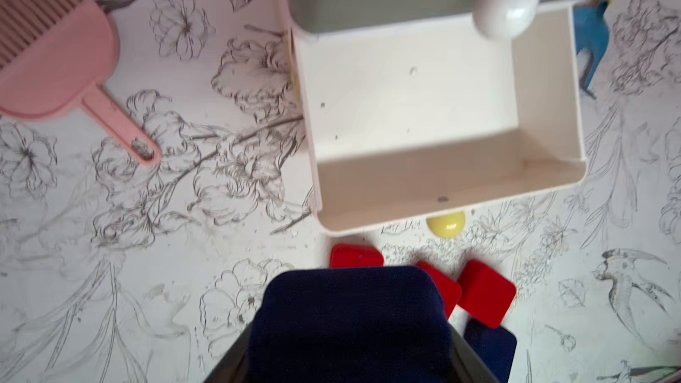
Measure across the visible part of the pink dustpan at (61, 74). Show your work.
Real size: about 11.0 cm
Endpoints: (20, 119), (111, 21)
Size in pixels = sqrt((111 - 20)^2 + (119 - 21)^2) = 134 px
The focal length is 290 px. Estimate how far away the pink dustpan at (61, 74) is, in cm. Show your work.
Depth = focal length * real size / size in pixels = 290 * 11.0 / 134 = 23.8 cm
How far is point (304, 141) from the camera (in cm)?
29.4
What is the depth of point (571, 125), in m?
0.207
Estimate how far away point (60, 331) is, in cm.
26.0
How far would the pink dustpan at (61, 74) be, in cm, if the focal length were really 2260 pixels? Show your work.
Depth = focal length * real size / size in pixels = 2260 * 11.0 / 134 = 185.5 cm
